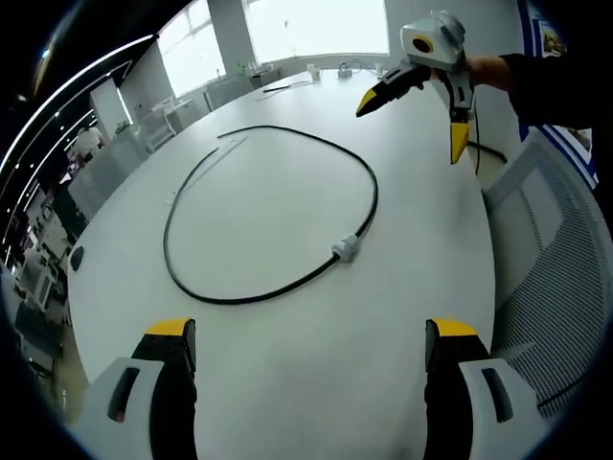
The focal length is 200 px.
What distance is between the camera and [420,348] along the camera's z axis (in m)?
0.15

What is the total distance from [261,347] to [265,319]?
0.101 feet

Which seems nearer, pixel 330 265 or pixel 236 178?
pixel 330 265

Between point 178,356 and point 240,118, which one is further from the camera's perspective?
point 240,118

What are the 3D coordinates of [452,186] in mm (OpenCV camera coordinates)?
(243, -78, 278)

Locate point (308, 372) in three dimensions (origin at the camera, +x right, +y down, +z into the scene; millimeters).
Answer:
(-1, 131, 156)

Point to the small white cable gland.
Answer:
(345, 250)

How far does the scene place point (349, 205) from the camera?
28.2 cm

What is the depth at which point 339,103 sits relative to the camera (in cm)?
61.7

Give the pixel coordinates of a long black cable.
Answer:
(375, 197)

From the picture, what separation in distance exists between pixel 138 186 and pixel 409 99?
1079 mm

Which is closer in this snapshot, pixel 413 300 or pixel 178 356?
pixel 178 356

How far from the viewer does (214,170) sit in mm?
421

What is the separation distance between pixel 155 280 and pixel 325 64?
2692 mm

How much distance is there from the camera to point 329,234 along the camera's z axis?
0.836ft

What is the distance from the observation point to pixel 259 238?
268 mm

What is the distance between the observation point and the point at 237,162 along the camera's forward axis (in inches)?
16.62

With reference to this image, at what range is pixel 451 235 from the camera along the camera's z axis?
222 mm

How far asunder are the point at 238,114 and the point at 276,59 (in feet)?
7.37
